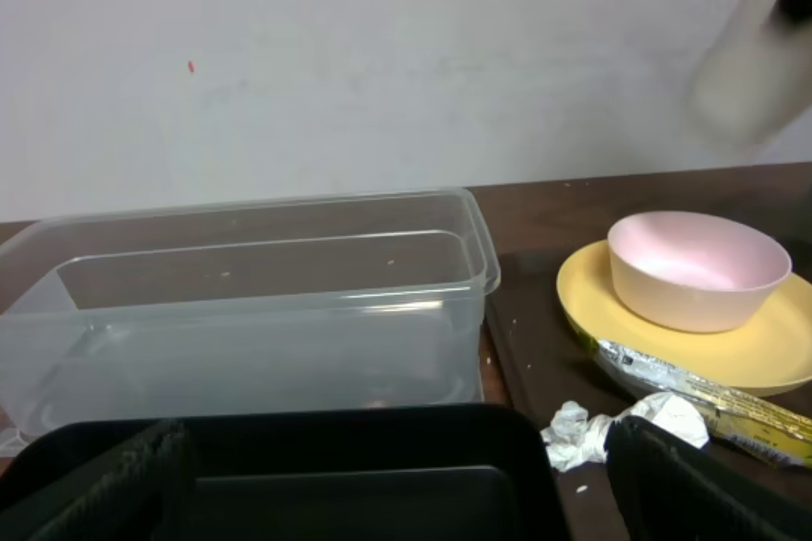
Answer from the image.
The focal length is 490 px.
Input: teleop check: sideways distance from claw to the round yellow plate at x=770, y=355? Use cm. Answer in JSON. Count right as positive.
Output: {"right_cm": 24.8}
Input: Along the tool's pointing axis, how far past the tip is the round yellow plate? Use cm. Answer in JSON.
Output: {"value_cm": 19.4}
